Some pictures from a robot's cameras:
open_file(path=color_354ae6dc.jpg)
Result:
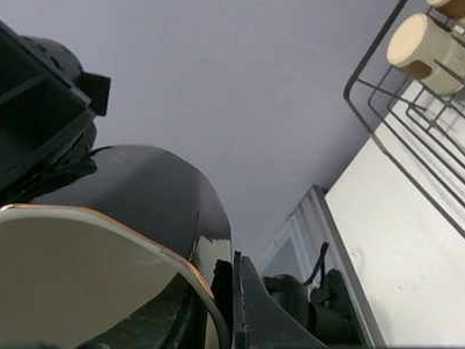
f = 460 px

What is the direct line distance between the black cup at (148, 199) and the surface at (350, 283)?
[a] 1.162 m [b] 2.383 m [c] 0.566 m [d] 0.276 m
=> c
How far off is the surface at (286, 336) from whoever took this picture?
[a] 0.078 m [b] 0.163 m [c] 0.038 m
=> a
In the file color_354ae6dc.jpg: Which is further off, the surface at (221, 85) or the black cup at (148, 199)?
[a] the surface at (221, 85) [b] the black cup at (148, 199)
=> a
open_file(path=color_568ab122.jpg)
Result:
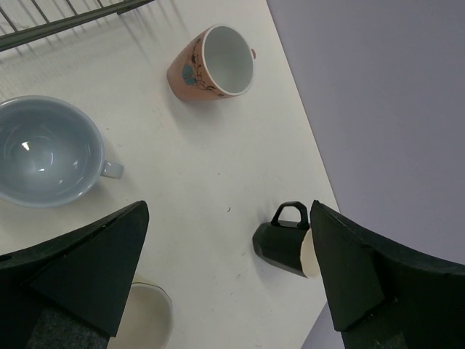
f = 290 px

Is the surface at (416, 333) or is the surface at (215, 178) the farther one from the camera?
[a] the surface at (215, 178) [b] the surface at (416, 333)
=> a
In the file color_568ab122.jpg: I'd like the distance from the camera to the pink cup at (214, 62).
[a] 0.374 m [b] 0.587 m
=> a
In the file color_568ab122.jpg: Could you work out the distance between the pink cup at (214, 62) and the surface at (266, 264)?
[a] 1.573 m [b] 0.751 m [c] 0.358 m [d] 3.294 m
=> c
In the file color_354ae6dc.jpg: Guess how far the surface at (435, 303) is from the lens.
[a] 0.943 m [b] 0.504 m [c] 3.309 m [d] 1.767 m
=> b
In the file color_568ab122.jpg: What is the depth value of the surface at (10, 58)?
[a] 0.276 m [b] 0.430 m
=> a
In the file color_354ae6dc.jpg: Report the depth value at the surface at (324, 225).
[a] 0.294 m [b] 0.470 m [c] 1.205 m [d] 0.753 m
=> d
